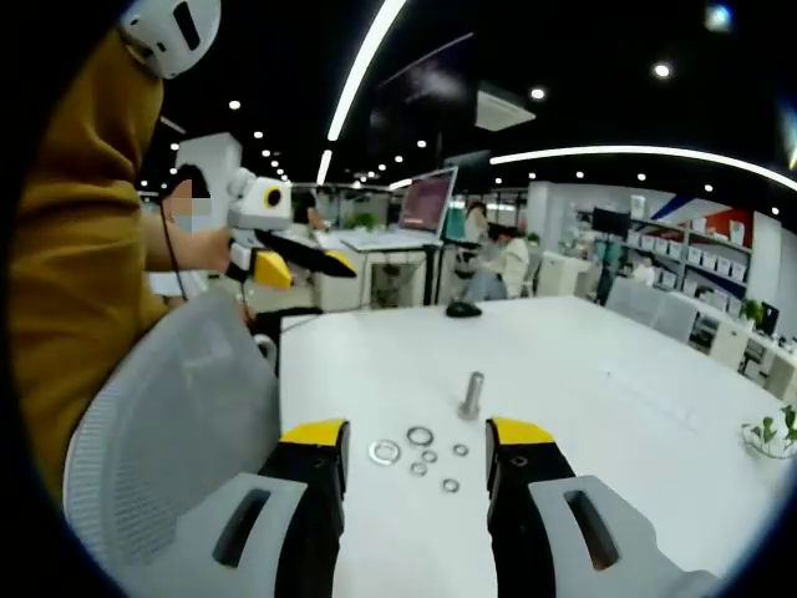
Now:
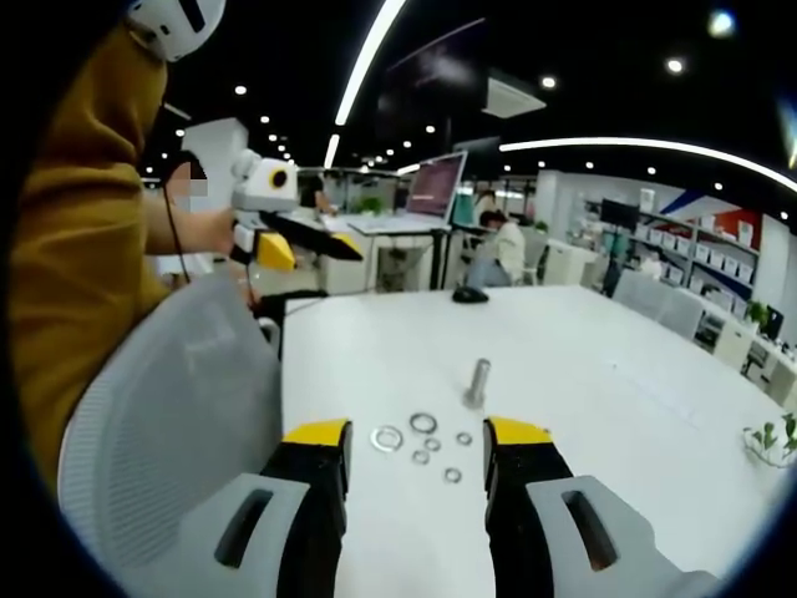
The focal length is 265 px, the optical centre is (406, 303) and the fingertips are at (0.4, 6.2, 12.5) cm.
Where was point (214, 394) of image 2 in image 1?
[213, 409]
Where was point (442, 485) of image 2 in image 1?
[440, 495]
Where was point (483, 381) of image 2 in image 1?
[477, 394]
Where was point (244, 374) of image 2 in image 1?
[242, 390]
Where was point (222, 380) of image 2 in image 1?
[220, 396]
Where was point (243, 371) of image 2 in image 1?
[241, 387]
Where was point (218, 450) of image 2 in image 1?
[219, 465]
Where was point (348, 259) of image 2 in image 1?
[341, 276]
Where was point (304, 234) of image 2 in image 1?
[298, 252]
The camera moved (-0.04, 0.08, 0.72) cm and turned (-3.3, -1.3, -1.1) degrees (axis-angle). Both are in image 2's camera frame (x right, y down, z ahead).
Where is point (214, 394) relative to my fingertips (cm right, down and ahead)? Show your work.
In image 1: (213, 409)
Lens distortion: too large to triangulate
Depth by eye ~ 20.9 cm
Right of the camera ~ -19.9 cm
Down from the camera ~ 9.4 cm
Offset = (right, down, depth) - fingertips = (-19.9, 9.4, 20.9) - (0.4, 6.2, 12.5) = (-20.3, 3.2, 8.4) cm
Would the fingertips close on that exact spot? no
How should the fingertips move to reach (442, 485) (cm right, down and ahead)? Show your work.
In image 1: (440, 495)
Lens distortion: too large to triangulate
Depth by eye ~ 21.0 cm
Right of the camera ~ 3.5 cm
Down from the camera ~ 17.6 cm
Offset = (right, down, depth) - fingertips = (3.5, 17.6, 21.0) - (0.4, 6.2, 12.5) = (3.1, 11.4, 8.5) cm
Would the fingertips close on that exact spot? no
